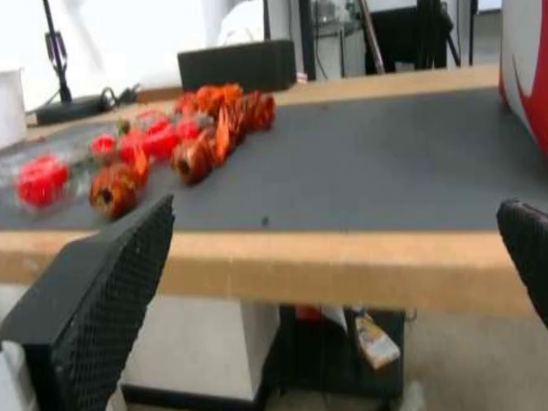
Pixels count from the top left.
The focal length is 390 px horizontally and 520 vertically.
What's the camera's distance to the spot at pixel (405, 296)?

0.213 m

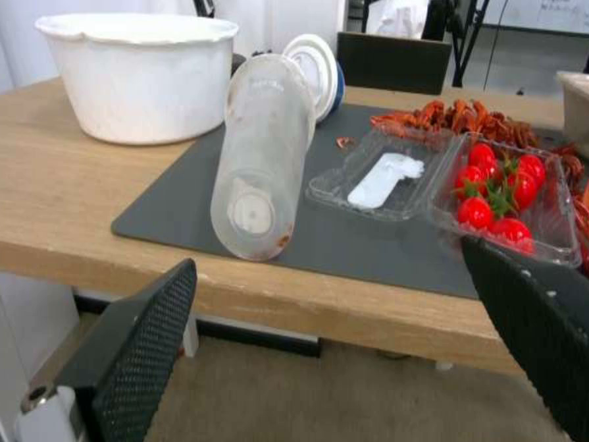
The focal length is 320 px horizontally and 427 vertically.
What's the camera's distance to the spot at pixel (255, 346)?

1.231 m

